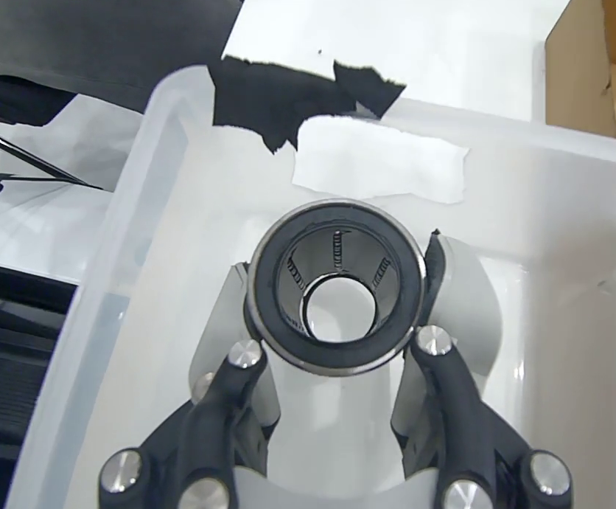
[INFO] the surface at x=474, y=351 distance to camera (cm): 9.2
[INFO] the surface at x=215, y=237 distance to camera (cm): 21.3
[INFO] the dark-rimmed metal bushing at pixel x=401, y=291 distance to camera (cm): 10.2
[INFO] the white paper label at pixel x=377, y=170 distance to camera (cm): 15.4
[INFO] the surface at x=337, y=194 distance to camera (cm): 18.2
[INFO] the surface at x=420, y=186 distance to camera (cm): 15.7
